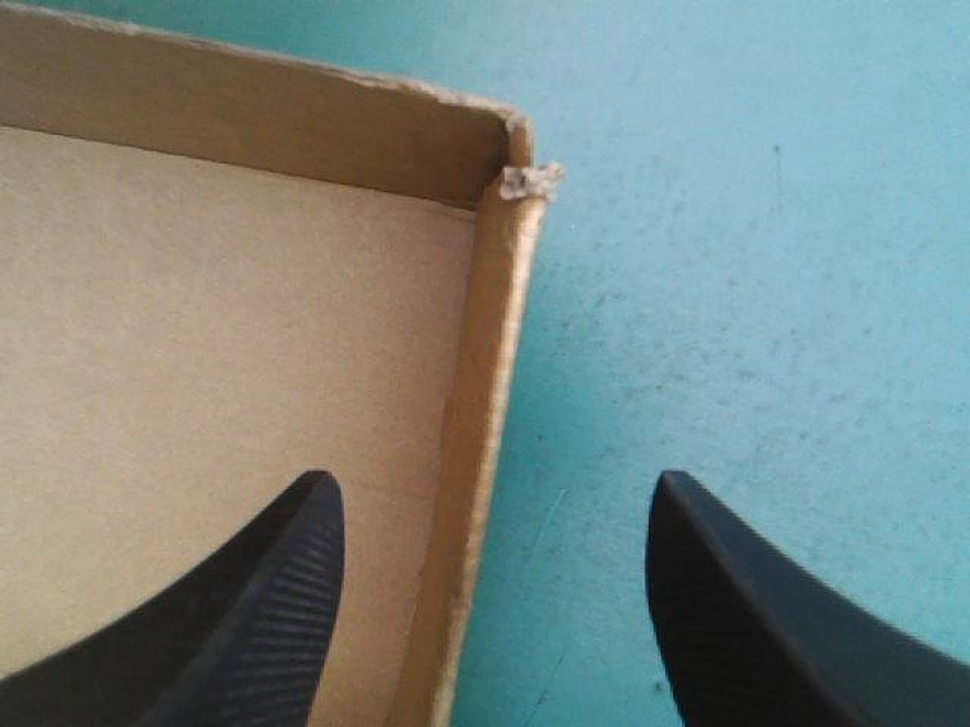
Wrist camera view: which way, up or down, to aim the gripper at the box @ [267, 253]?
up
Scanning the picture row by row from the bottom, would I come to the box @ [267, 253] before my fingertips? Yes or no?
no
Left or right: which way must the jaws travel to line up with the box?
left
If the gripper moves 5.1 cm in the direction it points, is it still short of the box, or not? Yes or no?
yes
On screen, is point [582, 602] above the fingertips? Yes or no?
no
